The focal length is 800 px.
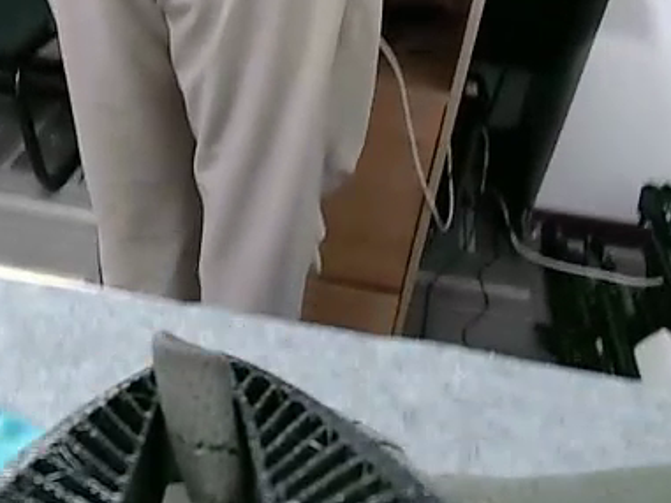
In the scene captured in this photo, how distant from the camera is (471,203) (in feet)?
6.454

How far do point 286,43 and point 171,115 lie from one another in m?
0.192

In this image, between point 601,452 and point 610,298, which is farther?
point 610,298

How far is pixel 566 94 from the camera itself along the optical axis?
5.389 feet

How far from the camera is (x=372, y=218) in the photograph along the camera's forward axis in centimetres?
129.8

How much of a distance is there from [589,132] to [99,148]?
43.70 inches

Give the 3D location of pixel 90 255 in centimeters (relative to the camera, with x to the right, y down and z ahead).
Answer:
(-52.0, 1.0, 166.2)

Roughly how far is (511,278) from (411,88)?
2.367 feet

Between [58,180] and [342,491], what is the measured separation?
1.895 m

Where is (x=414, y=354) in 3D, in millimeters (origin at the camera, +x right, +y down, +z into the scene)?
(57, 76, 604)

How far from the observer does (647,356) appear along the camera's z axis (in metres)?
1.398

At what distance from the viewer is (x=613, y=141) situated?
1684 mm

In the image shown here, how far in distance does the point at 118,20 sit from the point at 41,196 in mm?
1124

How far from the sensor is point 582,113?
1.667 m

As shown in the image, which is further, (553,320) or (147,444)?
(553,320)

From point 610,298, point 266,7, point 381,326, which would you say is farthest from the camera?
point 610,298

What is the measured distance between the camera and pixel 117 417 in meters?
0.109

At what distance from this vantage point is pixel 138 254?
39.38 inches

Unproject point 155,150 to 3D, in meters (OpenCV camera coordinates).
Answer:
(-0.207, -0.117, 0.908)

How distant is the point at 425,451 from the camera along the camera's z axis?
0.536 meters

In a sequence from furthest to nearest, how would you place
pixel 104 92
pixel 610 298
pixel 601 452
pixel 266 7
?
pixel 610 298, pixel 104 92, pixel 266 7, pixel 601 452

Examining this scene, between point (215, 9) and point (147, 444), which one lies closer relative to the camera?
point (147, 444)

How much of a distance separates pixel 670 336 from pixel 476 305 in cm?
38.9
